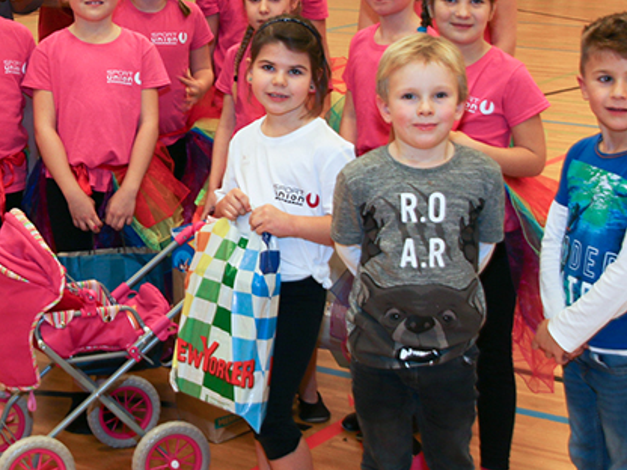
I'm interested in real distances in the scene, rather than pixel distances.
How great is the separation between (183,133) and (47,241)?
0.49 m

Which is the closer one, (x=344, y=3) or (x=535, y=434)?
(x=535, y=434)

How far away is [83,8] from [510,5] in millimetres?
1093

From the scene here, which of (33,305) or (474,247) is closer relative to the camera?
(474,247)

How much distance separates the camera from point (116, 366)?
309 centimetres

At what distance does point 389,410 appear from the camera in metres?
2.43

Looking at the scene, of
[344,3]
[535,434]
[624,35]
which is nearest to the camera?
[624,35]

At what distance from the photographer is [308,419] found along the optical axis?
135 inches

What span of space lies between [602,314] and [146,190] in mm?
1412

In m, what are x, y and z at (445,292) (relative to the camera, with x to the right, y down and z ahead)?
(0.24, 0.11, 2.35)

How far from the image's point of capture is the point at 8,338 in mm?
2931

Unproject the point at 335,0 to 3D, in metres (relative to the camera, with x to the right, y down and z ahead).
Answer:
(0.22, -2.41, 12.72)

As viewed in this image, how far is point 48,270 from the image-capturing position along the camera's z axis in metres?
2.87

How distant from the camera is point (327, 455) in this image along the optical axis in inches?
127

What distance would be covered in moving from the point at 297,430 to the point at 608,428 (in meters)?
0.65

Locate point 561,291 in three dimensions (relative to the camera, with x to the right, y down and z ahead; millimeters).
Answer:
(470, 107, 2417)

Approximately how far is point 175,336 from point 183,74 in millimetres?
829

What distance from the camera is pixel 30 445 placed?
281 centimetres

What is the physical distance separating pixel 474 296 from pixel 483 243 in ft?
0.36

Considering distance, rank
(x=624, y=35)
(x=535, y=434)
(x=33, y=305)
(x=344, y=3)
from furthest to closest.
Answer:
(x=344, y=3)
(x=535, y=434)
(x=33, y=305)
(x=624, y=35)

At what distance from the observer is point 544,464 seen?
10.5 feet

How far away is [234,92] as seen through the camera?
121 inches

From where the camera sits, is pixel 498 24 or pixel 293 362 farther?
pixel 498 24
